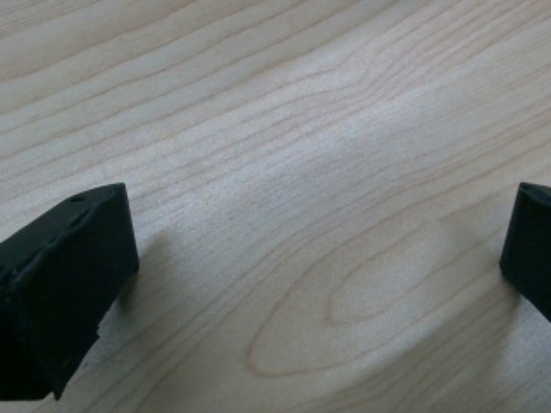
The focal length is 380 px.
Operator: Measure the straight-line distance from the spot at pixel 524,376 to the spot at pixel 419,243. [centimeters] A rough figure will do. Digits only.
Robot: 4
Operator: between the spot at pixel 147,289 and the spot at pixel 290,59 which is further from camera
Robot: spot at pixel 290,59
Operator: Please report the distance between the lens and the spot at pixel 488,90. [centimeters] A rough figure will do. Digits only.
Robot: 12
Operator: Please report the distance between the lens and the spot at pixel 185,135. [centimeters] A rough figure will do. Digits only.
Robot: 11
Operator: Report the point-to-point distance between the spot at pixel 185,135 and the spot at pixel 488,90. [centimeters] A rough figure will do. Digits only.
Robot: 10
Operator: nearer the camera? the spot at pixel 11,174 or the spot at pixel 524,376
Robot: spot at pixel 524,376
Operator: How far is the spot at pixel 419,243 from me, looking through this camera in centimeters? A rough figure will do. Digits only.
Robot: 10
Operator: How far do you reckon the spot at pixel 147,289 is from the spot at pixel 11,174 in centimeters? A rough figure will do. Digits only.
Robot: 5
